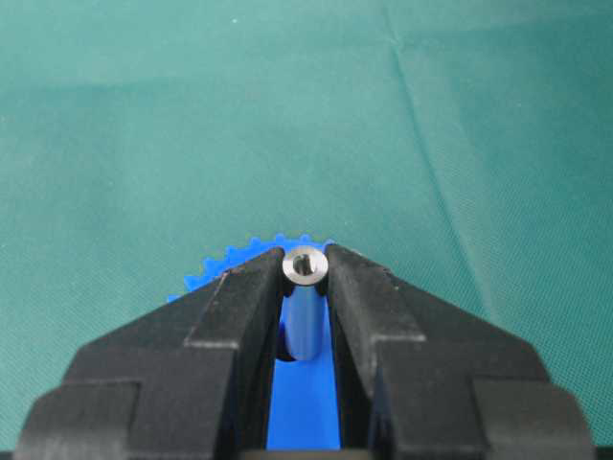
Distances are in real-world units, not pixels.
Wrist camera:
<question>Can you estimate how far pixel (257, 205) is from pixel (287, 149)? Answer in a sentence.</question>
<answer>Pixel (257, 205) lies at a distance from pixel (287, 149) of about 1.3 inches.</answer>
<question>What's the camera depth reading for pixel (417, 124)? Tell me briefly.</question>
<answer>The distance from the camera to pixel (417, 124) is 11.2 inches.</answer>
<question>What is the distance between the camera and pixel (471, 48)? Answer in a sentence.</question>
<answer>Relative to the camera, pixel (471, 48) sits at a depth of 12.4 inches.</answer>
